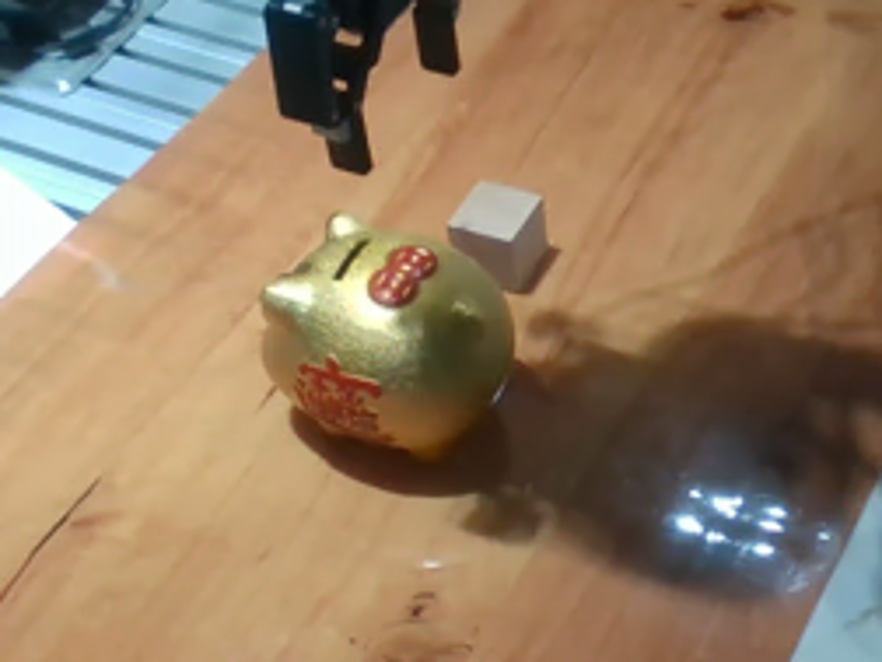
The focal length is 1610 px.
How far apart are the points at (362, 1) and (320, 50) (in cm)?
3.9
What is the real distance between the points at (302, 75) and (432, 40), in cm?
12.6
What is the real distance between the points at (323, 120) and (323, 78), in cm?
2.1
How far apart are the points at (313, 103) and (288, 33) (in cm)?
3.5
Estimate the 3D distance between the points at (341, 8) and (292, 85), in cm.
4.3
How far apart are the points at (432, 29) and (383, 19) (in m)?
0.082
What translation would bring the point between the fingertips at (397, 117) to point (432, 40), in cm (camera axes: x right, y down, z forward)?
1.7, -4.3, 1.1
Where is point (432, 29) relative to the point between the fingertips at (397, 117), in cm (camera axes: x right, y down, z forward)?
1.8, -4.7, 0.6
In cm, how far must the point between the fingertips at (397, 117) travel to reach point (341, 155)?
5.7
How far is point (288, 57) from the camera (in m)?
0.738
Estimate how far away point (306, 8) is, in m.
0.723
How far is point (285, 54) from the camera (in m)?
0.738
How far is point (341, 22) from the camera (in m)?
0.766
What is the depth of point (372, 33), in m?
0.759
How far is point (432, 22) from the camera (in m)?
0.840
